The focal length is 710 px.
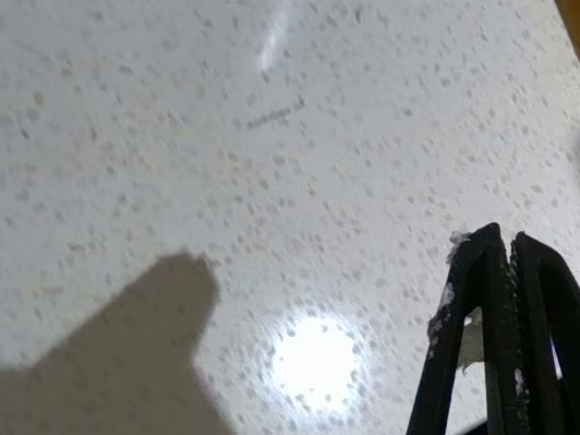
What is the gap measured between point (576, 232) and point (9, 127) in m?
0.233

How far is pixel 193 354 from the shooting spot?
0.276 m

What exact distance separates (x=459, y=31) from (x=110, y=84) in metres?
0.148

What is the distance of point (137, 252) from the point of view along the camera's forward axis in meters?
0.279

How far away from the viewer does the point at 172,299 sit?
0.278 meters

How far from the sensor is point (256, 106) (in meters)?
0.295

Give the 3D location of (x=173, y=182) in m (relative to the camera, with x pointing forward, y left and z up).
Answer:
(0.286, 0.041, 0.013)

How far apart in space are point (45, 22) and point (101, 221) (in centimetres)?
7.6

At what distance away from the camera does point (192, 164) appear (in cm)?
28.8

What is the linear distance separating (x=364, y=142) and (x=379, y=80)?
1.13 inches

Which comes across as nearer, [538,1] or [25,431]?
[25,431]

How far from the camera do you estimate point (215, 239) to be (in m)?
0.284

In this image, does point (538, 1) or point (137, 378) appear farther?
point (538, 1)

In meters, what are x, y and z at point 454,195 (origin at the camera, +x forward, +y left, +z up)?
(0.302, -0.072, 0.010)

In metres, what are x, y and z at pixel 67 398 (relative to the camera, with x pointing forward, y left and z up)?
(0.268, 0.077, -0.065)

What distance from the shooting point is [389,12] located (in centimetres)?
31.2

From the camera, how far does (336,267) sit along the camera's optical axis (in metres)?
0.289

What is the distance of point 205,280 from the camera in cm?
28.1

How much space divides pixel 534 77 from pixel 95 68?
18.6 centimetres

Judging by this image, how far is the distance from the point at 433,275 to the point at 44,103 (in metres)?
0.161

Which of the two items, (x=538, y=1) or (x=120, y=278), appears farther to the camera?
(x=538, y=1)
